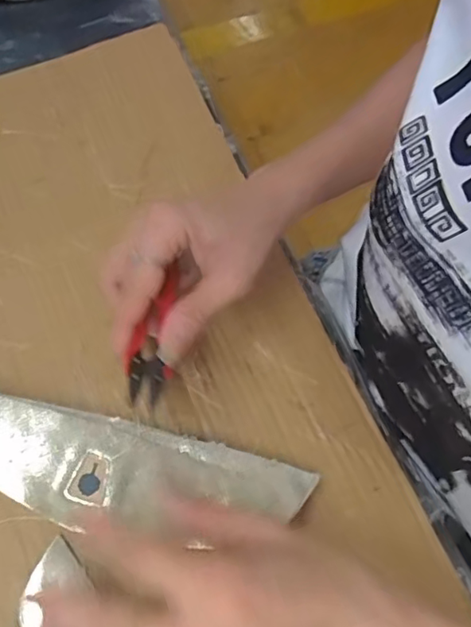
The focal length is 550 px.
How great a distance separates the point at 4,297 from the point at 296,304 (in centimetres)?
19.5

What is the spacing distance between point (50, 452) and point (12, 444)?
2.2cm

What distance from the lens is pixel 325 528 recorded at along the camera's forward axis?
1.065 feet

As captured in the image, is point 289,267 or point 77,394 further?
point 289,267

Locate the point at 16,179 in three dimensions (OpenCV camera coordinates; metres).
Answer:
(-0.162, -0.098, 0.387)

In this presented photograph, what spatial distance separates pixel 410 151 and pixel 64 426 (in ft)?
0.729

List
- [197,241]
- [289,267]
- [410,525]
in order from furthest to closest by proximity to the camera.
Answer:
[289,267] > [410,525] > [197,241]

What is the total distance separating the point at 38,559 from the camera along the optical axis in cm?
29.0

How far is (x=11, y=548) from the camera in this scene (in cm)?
29.2

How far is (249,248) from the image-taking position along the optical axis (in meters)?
0.310

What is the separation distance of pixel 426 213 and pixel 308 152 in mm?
125

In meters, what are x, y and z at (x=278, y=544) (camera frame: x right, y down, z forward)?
(0.016, 0.098, 0.236)

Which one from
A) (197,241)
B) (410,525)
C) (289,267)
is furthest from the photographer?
(289,267)

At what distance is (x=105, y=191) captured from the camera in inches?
15.40

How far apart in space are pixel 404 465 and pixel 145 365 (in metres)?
0.172

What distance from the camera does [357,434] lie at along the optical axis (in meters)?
0.348

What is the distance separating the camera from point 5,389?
12.94 inches

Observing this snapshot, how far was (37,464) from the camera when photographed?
11.44 inches

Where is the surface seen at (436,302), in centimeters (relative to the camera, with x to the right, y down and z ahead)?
(8.6, -0.5, 26.0)

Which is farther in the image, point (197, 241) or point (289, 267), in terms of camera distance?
point (289, 267)

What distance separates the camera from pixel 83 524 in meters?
0.281

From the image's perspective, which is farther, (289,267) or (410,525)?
(289,267)

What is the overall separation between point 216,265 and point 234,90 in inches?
50.36
